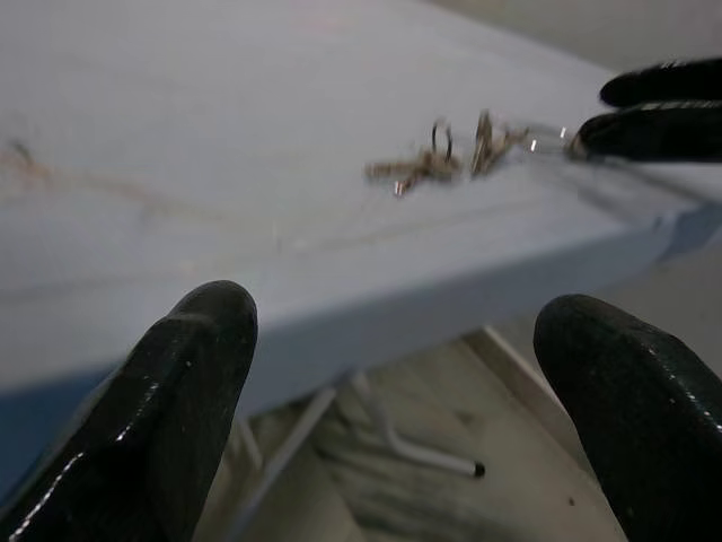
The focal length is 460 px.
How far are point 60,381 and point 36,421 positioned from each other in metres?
0.013

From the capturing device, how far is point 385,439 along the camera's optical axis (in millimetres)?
769

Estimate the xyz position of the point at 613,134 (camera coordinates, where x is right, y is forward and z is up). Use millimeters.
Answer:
(151, 279, 83)

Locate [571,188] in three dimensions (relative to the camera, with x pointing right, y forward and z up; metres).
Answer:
(0.115, 0.257, 0.047)

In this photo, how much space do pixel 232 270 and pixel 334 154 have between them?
10.6 centimetres

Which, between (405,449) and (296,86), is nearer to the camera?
(296,86)

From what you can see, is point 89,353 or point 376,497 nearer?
point 89,353

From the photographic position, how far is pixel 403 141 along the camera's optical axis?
26.4 centimetres

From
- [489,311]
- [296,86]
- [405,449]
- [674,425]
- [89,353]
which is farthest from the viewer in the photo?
[405,449]

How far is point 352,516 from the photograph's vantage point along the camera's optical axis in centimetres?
81.5

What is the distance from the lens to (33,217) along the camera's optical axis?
0.155 metres

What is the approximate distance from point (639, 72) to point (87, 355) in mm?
339

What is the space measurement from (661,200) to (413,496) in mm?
755

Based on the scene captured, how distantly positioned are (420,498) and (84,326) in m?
0.859

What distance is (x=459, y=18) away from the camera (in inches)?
29.84

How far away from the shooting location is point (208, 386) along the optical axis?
0.074 meters

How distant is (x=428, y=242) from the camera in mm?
190

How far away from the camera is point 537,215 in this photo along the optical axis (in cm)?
22.6

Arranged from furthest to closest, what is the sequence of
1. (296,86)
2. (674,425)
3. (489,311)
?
(296,86)
(489,311)
(674,425)

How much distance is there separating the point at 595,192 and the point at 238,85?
0.229m

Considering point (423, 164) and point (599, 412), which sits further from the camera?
point (423, 164)

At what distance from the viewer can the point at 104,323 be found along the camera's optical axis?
0.125 m

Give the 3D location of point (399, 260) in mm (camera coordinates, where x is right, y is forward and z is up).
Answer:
(13, 176, 4)
